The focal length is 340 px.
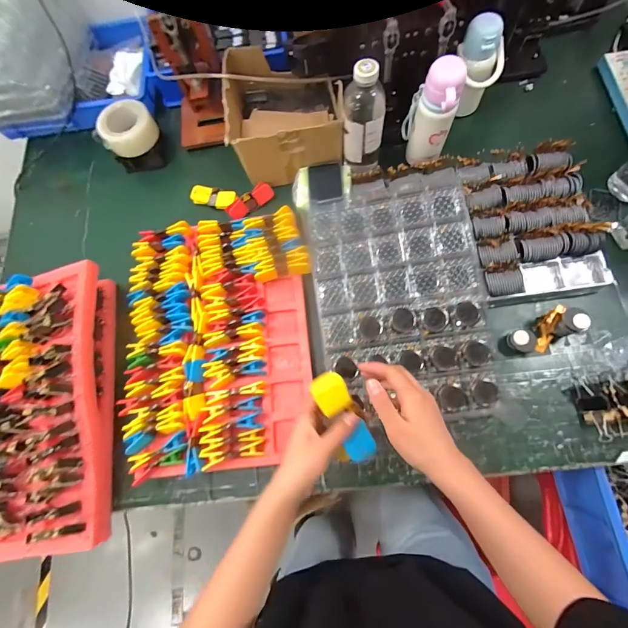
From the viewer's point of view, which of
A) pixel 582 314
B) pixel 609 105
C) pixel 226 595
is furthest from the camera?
pixel 609 105

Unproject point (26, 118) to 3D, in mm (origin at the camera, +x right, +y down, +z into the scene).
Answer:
(-682, -463, 805)

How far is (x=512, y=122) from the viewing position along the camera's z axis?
0.84 metres

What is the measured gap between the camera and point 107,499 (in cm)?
60.5

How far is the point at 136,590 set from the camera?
48.22 inches

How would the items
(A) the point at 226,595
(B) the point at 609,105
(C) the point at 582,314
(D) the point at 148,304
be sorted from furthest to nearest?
1. (B) the point at 609,105
2. (D) the point at 148,304
3. (C) the point at 582,314
4. (A) the point at 226,595

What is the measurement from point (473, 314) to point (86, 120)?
1.04 m

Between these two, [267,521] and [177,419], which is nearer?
[267,521]

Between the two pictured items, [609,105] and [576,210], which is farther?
[609,105]

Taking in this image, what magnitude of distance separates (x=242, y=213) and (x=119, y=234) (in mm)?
361

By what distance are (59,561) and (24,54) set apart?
5.430 ft

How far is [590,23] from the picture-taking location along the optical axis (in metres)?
0.83

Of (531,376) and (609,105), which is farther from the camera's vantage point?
(609,105)

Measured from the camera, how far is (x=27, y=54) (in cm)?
73.9

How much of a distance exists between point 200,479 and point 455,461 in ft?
1.53

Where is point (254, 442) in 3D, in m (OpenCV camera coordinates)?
(-0.105, 0.227, 0.598)

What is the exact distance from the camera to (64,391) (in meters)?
0.59

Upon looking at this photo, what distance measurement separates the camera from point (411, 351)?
2.054 feet

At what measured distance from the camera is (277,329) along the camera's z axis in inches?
26.71

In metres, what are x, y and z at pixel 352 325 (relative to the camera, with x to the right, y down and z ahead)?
(0.071, 0.022, 0.630)

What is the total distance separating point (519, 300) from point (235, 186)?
30.25 inches

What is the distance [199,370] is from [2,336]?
1.190 ft

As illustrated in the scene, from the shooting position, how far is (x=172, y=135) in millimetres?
854
